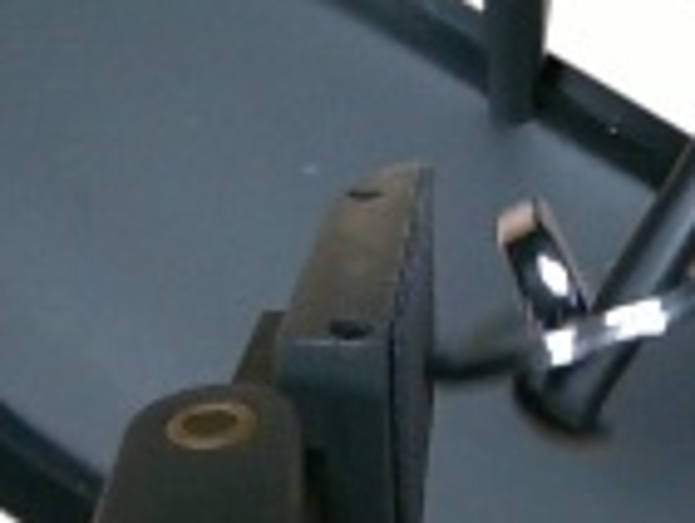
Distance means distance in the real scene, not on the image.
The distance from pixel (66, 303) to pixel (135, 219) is 28 mm.
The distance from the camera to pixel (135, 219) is 281 mm.
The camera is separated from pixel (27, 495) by 282 mm.
